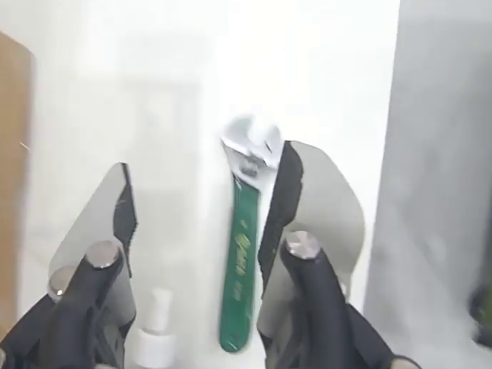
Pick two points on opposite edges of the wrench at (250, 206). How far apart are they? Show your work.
Real size ≈ 14.0 cm
Edges: (249, 335), (252, 116)
Apparent size = √((252 − 249)² + (335 − 116)²) = 219 px
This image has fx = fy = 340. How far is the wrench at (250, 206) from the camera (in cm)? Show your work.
Distance from the camera = focal length × real size / apparent size = 340 × 14.0 / 219 = 21.7 cm
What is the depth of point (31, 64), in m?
0.27
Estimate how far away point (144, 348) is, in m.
0.24
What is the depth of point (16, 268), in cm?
26.3
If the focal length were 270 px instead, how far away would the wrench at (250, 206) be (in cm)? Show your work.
Distance from the camera = focal length × real size / apparent size = 270 × 14.0 / 219 = 17.3 cm
